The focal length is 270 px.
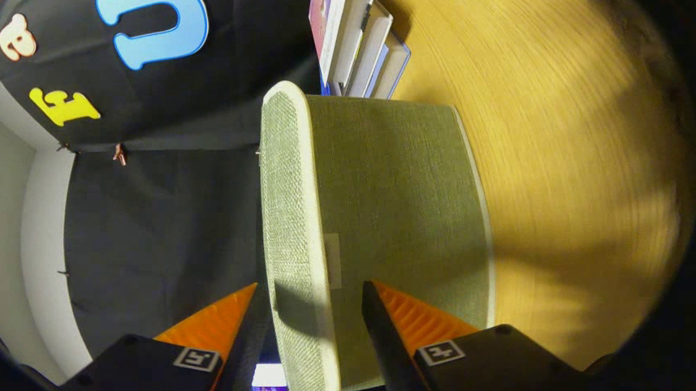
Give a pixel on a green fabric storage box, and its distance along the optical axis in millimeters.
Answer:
(405, 199), 182 millimeters

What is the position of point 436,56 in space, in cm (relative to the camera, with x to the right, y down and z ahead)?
(10.4, -17.3, 24.7)

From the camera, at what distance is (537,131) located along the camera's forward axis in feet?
0.506

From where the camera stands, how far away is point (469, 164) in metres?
0.219

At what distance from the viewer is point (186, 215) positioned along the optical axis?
2.993 ft

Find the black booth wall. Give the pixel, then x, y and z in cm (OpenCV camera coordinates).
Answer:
[154, 224], at (-77.2, 15.1, 87.0)

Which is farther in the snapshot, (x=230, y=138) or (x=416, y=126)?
(x=230, y=138)

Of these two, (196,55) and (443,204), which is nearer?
(443,204)

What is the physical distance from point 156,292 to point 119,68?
94.5cm

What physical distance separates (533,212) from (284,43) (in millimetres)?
761

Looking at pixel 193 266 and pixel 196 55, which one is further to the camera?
pixel 193 266

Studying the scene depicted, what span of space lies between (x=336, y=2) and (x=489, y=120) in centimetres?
21.9

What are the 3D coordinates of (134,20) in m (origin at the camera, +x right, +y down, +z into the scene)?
(-0.540, -0.520, 0.365)

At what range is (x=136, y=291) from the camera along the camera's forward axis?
74.5 cm

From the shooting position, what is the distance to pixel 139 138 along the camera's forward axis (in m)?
0.937

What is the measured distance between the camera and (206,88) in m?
0.755

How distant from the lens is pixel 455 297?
18.2cm

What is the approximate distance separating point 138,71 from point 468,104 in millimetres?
921

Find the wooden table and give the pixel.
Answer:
(568,118)

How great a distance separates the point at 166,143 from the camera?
38.39 inches
